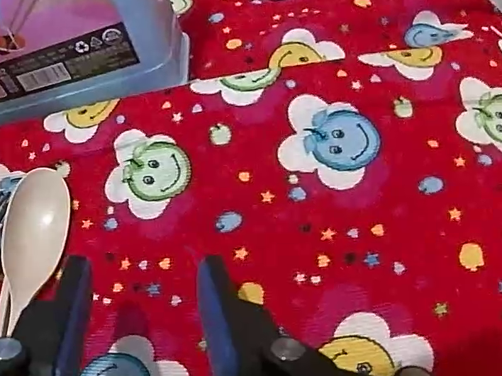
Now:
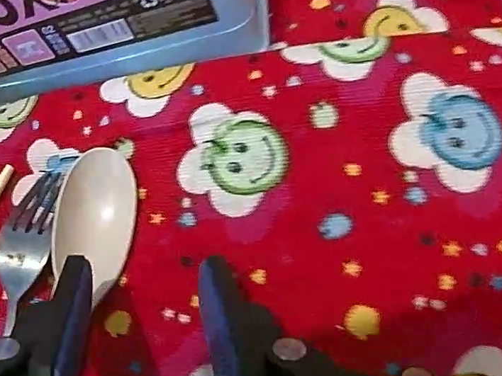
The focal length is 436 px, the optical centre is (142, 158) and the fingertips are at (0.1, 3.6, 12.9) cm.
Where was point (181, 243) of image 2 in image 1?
[105, 242]
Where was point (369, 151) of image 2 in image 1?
[258, 161]
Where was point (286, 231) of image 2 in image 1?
[188, 227]
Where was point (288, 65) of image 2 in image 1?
[194, 96]
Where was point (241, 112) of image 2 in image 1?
[154, 136]
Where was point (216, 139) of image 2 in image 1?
[134, 158]
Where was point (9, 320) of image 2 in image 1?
out of view
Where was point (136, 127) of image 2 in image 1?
[71, 151]
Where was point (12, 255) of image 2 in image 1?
out of view
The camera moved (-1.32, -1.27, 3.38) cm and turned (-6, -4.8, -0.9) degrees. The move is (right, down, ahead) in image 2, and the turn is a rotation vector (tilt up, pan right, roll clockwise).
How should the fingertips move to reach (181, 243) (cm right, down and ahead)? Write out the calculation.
In image 1: (105, 242)
Lens distortion: small
Without the rotation = (105, 242) rotated by (6, 4.8, 0.9) degrees = (141, 195)
Shift in y = 195 - 243 = -48 px
Pixels from centre = 195 - 158 = 37 px
Depth = (focal length × move down - pixels from centre × move ahead) / shift = (436 × (-1.27) - 37 × 3.38) / (-48) = (-553.72 - 125.06) / (-48) = -678.78 / (-48) = 14.1 cm
Right of the camera = (x - centre x) × depth / focal length = (181 - 142) × 14.1 / 436 = 1.3 cm
Down from the camera = (y - centre y) × depth / focal length = (243 - 158) × 14.1 / 436 = 2.7 cm
From the fingertips = (right, down, depth) - fingertips = (1.3, 2.7, 14.1) - (0.1, 3.6, 12.9) = (1.2, -0.9, 1.2) cm
Is that point where the fingertips would close? maybe
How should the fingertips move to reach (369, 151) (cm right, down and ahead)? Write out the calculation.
In image 1: (258, 161)
Lens distortion: too large to triangulate
Estimated depth ≈ 12.3 cm
Right of the camera ≈ 7.1 cm
Down from the camera ≈ -0.2 cm
From the fingertips = (right, down, depth) - fingertips = (7.1, -0.2, 12.3) - (0.1, 3.6, 12.9) = (7.0, -3.8, -0.6) cm
Is that point where the fingertips would close? no
